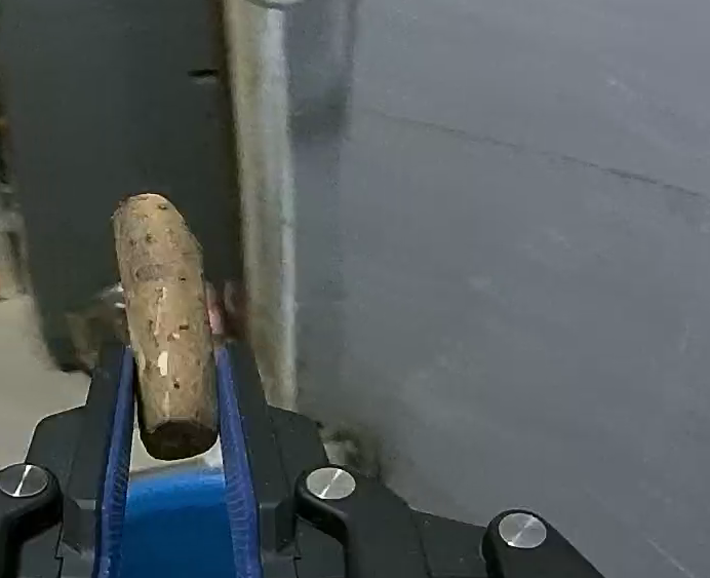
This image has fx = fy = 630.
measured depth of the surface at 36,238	110 centimeters.
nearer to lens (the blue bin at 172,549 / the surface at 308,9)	The blue bin at 172,549.
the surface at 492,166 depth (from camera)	64 centimeters.
